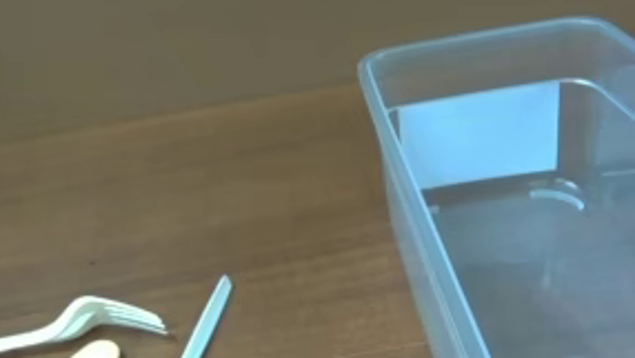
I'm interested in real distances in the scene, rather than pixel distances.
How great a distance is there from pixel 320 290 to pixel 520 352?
0.107 meters

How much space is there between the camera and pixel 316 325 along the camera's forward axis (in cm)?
36.3

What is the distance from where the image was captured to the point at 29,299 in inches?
16.23

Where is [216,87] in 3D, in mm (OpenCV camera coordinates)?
(-87, -76, 609)

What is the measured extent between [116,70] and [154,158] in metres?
0.096

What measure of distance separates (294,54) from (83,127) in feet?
0.631

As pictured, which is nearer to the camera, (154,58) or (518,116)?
(518,116)

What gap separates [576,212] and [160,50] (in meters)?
0.344

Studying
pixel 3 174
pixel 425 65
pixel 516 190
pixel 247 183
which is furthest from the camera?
pixel 3 174

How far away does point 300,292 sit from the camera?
387 mm

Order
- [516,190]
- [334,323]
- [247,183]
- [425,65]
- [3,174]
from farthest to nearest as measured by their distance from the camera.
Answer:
[3,174]
[247,183]
[516,190]
[425,65]
[334,323]

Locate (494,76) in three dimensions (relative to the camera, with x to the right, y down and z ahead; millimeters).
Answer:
(95, -55, 408)

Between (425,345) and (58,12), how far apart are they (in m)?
0.397

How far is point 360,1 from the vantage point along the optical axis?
587 millimetres

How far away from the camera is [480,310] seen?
359 mm

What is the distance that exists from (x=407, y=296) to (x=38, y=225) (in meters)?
0.264

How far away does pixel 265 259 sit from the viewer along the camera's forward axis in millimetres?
418

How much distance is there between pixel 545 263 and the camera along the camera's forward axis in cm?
38.4

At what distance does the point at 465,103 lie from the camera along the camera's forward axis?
1.356ft

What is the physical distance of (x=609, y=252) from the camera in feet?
1.268

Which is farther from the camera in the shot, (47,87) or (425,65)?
(47,87)

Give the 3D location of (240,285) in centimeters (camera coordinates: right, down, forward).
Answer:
(-4.4, 6.0, 39.9)

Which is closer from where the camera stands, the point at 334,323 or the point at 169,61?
the point at 334,323
